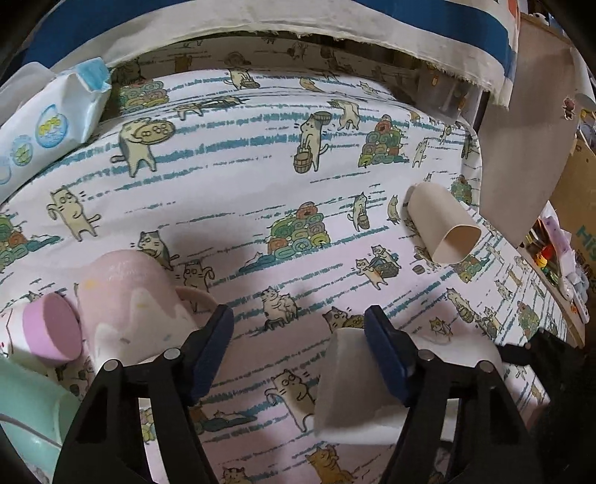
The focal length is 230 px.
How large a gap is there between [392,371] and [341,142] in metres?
0.189

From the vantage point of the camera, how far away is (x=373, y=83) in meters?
0.274

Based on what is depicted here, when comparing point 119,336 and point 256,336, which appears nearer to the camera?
point 119,336

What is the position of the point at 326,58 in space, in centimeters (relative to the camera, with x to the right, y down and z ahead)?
(4.6, -29.3, 26.0)

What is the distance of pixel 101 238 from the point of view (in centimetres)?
13.0

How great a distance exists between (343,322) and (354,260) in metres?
0.080

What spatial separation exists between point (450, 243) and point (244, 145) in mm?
302

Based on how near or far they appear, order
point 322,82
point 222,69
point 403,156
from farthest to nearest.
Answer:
point 403,156, point 322,82, point 222,69

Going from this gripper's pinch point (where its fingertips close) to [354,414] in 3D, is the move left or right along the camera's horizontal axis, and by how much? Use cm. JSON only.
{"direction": "right", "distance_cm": 2.6}

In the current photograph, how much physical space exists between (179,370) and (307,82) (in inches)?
11.09

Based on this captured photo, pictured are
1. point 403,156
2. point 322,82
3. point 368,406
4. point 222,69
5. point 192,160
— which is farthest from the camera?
point 403,156

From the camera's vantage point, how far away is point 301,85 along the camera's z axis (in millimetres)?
205

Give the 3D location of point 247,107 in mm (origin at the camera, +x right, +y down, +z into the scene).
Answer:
(-34, -98, 135)

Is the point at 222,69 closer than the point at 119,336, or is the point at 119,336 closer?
the point at 119,336

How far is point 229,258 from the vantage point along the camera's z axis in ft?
0.726

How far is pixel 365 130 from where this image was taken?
7.74 inches

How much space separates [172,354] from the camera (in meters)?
0.068

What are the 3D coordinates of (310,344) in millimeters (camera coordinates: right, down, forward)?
(11, 80, 179)

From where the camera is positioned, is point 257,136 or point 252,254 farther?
point 252,254

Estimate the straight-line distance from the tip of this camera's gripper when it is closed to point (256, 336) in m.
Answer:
0.071

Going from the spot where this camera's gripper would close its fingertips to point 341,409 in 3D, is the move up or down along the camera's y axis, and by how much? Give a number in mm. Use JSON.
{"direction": "down", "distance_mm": 41}

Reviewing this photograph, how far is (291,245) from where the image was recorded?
9.91 inches

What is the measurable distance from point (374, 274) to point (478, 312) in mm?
152

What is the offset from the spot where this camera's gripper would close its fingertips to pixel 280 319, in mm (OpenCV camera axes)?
(-13, 27, 63)

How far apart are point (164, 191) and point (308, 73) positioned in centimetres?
22.3

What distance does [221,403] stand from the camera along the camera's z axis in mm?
136

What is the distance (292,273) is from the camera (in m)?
0.229
